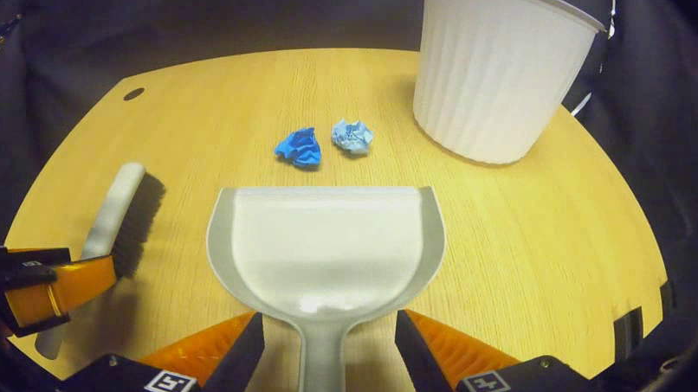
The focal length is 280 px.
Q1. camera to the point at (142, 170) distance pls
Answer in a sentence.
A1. The distance from the camera to the point at (142, 170) is 23 cm.

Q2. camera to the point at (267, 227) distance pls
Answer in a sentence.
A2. The distance from the camera to the point at (267, 227) is 25 cm.

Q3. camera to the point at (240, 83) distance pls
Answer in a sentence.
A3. The distance from the camera to the point at (240, 83) is 43 cm.

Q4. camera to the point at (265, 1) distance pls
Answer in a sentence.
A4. The distance from the camera to the point at (265, 1) is 41 cm.

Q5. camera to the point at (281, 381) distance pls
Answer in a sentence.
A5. The distance from the camera to the point at (281, 381) is 17 cm.

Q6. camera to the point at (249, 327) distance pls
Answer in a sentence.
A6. The distance from the camera to the point at (249, 327) is 12 cm.

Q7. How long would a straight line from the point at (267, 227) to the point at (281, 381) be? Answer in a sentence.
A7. In the real scene, the point at (267, 227) and the point at (281, 381) are separated by 16 cm, point to point.

